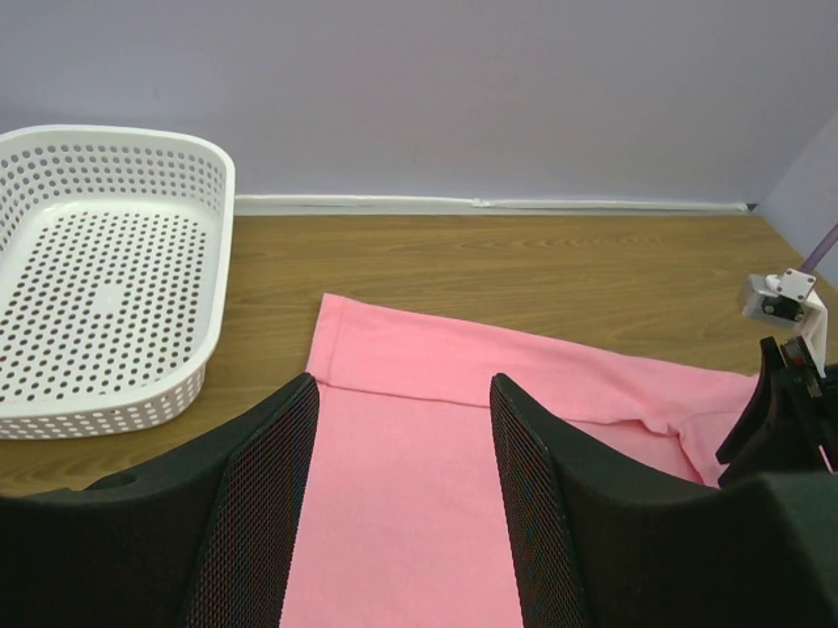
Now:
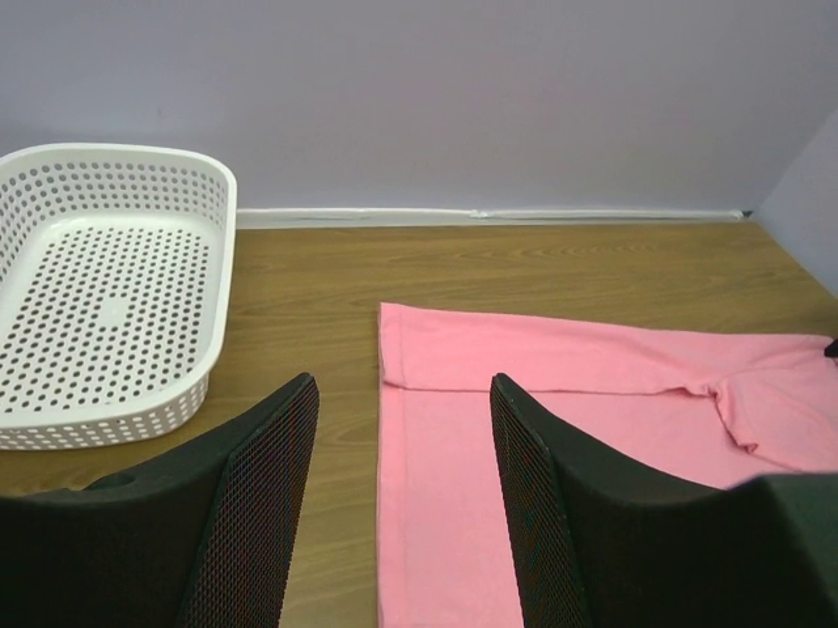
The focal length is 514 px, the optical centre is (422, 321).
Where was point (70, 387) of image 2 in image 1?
[63, 376]
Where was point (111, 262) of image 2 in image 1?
[106, 248]
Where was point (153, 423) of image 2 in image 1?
[149, 413]
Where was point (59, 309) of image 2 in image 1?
[53, 295]
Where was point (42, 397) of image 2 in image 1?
[35, 385]
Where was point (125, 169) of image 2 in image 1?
[120, 152]
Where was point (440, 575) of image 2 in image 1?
[438, 569]
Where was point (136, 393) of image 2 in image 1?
[132, 382]
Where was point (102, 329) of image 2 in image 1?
[97, 316]
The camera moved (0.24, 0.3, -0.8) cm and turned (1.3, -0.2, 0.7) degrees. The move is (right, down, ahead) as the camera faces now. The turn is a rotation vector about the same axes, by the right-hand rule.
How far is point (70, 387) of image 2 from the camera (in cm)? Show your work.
Same point in image 1: (63, 376)
Lens distortion: small
Corrected for the turn = (63, 376) rotated by (-1.3, 0.2, -0.7) degrees = (65, 392)
Parallax in x = 65 - 70 = -5 px, too small to triangulate
Depth ≈ 45.0 cm
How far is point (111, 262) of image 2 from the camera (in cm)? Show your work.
Same point in image 1: (106, 248)
Lens distortion: small
Corrected for the turn = (106, 248) rotated by (-1.3, 0.2, -0.7) degrees = (109, 264)
Parallax in x = 109 - 111 = -2 px, too small to triangulate
Depth ≈ 56.2 cm
